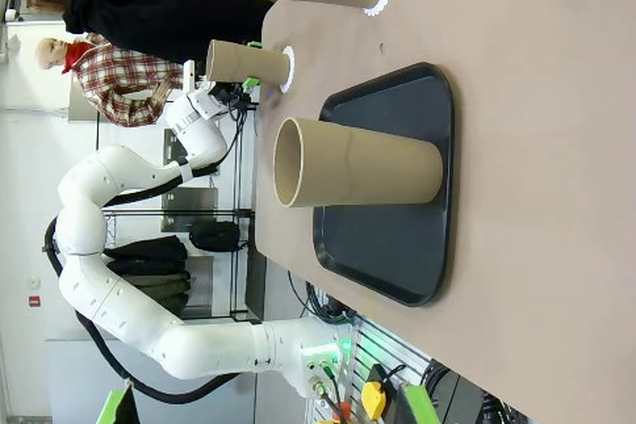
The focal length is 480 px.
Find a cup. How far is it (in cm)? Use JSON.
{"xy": [326, 164], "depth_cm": 40.7}
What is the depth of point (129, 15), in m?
1.681
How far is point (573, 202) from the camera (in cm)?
29.6
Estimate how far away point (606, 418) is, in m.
0.259
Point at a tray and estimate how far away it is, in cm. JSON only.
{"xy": [388, 247], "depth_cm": 56.4}
